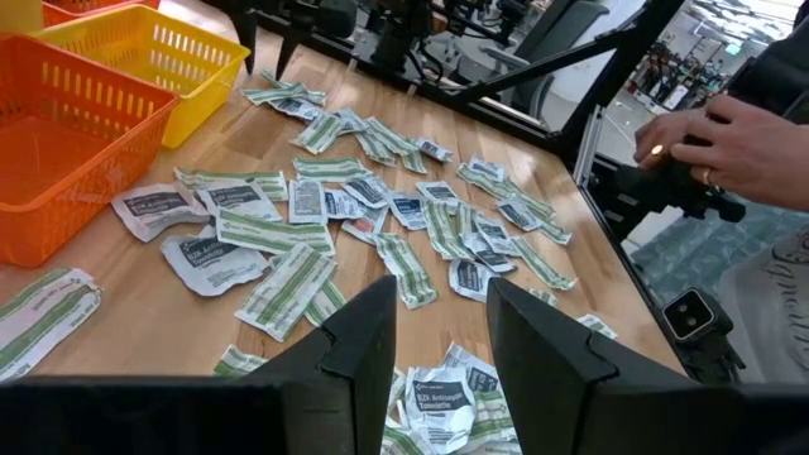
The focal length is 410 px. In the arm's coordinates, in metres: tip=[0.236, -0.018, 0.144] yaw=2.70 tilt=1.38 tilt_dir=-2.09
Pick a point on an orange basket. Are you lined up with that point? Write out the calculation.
Orange basket: at (82, 114)
Going straight down, the gripper lands: below the picture
Gap right in the picture ~ -0.234 m
Gap up in the picture ~ 0.226 m
Picture right, in the arm's axes = (cos(yaw), sin(yaw)) = (cos(2.70), sin(2.70)) = (-0.904, 0.427)
Picture up, in the arm's axes = (-sin(yaw), cos(yaw)) = (-0.427, -0.904)
Move = gap right * picture right + gap up * picture up = -0.234 * (-0.904, 0.427) + 0.226 * (-0.427, -0.904) = (0.115, -0.304) m
Goal = tip + move = (0.236, -0.018) + (0.115, -0.304) = (0.351, -0.322) m
Distance to move = sqrt(0.115**2 + (-0.304)**2) = 0.325 m
Lined up (within 0.02 m)? 0.325 >= 0.02, so no
